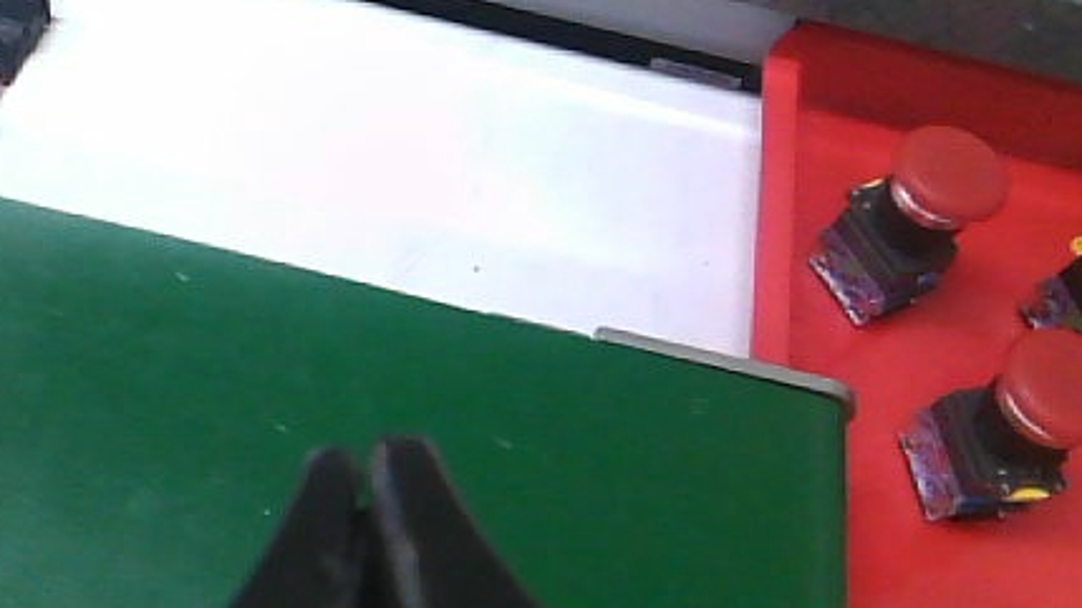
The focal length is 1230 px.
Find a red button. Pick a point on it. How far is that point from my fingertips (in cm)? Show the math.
Where the fingertips would meet: pixel (381, 540), depth ≈ 11.7 cm
Red button: pixel (1063, 389), depth ≈ 36.5 cm
Ahead = object depth - fingertip depth = 36.5 - 11.7 = 24.8 cm
Right of the fingertips ≈ 20.1 cm
Down from the fingertips ≈ 2.2 cm
Total distance = √(ahead² + right² + down²) = √(24.8² + 20.1² + 2.2²) = 32.0 cm
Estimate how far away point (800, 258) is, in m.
0.472
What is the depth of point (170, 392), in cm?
34.8
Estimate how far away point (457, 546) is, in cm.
9.3
